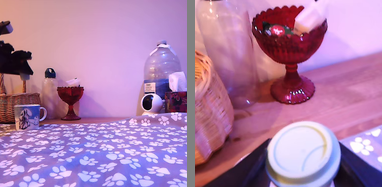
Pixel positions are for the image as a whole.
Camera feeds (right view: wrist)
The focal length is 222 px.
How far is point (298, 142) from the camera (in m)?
0.108
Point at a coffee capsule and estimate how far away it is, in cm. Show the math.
Location: (301, 155)
Opposite edges: (267, 149), (336, 175)
Size in the image = √((336 − 267)² + (175 − 149)²) = 74 px
Physical size ≈ 3.4 cm
Depth = focal length × physical size / size in the image = 222 × 3.4 / 74 = 10.2 cm
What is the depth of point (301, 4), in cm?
41.7
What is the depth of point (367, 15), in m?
0.485
